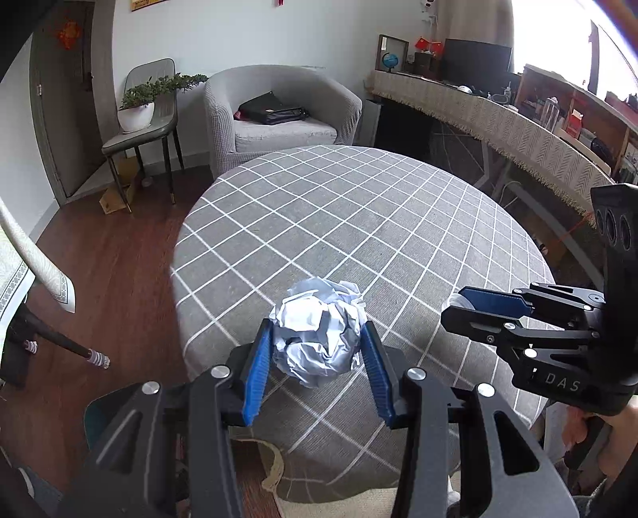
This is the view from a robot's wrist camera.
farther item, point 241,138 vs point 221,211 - Point 241,138
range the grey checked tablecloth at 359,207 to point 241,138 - 84.8 centimetres
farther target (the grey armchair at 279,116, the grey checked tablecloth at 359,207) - The grey armchair
